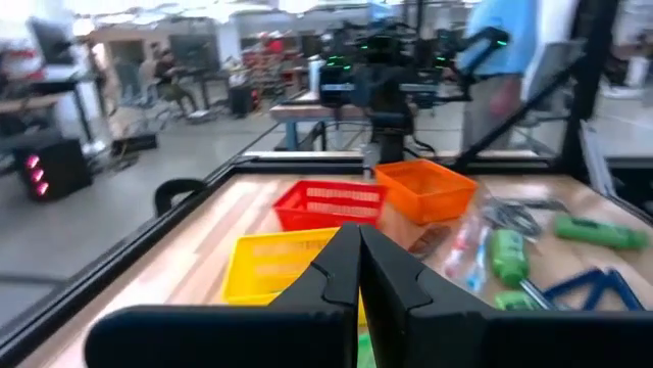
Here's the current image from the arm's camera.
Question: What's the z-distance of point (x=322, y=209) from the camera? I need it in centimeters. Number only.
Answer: 57.2

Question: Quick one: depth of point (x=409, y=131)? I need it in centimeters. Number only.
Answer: 68.7

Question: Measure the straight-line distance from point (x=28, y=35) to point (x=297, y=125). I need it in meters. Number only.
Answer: 3.258

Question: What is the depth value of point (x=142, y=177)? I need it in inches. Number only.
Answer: 140.2

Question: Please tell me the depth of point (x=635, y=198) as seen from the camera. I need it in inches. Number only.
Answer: 27.5

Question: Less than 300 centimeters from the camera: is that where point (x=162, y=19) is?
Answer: no

